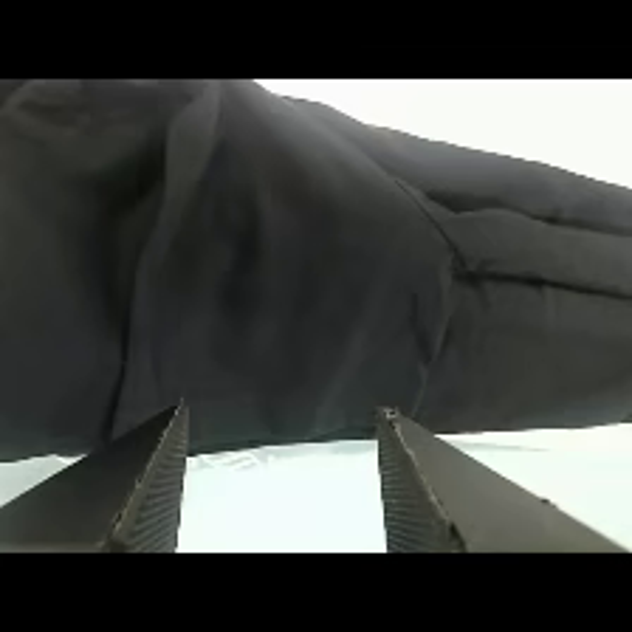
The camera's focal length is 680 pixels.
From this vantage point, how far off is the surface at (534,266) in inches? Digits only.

14.7

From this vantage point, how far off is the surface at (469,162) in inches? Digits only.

15.0

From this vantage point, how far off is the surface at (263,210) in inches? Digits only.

10.5

